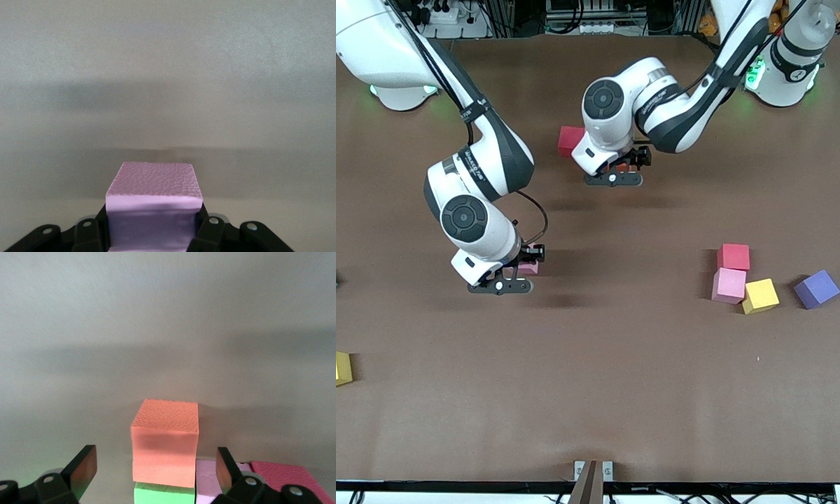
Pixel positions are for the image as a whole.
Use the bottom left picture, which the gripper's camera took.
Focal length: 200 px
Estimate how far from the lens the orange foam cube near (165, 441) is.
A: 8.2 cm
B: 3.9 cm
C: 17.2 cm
C

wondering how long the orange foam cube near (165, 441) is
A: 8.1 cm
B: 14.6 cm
A

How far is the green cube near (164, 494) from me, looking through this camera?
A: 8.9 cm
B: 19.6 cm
B

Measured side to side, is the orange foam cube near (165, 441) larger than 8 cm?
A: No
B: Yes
A

